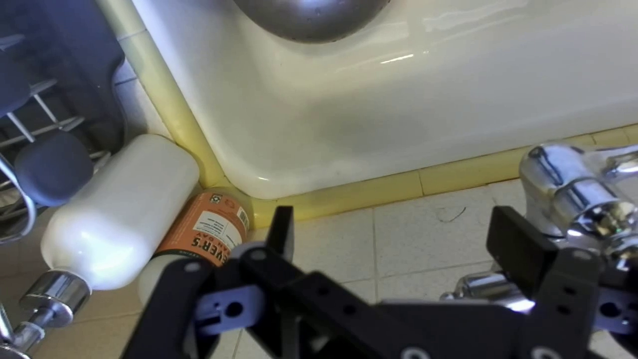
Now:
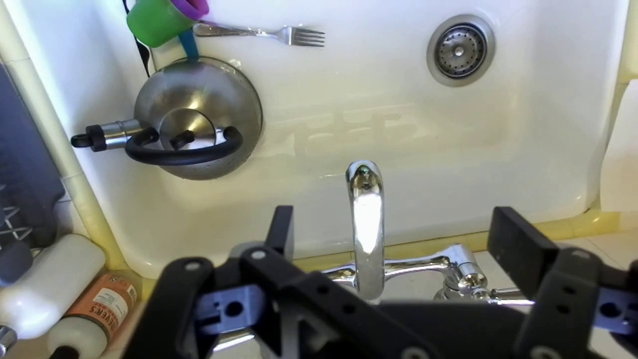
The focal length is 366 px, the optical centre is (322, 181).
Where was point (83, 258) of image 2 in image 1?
[169, 170]
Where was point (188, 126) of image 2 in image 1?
out of view
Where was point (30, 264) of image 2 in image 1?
[89, 173]
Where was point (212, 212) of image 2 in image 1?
[328, 106]
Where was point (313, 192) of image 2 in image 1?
[482, 58]
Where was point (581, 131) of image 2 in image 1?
out of view
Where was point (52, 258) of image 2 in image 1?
[124, 168]
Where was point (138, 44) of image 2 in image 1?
out of view
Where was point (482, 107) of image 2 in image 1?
out of view
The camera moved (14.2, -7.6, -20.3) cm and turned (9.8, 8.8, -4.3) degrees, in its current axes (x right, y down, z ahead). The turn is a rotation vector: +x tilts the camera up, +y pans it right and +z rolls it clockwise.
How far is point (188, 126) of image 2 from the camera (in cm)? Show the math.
Same point in image 1: out of view, so can't triangulate
Estimated depth ≈ 49.7 cm
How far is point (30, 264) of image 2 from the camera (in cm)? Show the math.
Same point in image 1: (89, 173)
Lens distortion: small
Without the rotation = (89, 173) rotated by (-9.8, -8.8, 4.3) degrees = (-3, 217)
Disparity in y = 217 − 264 = -47 px
Pixels from centre = 217 − 181 = 36 px
Depth = (focal length × move down − pixels from centre × move ahead) ÷ disparity = (366 × (-7.6) − 36 × (-20.3)) ÷ (-47) = (-2781.6 − (-730.8)) ÷ (-47) = -2050.8 ÷ (-47) = 43.6 cm
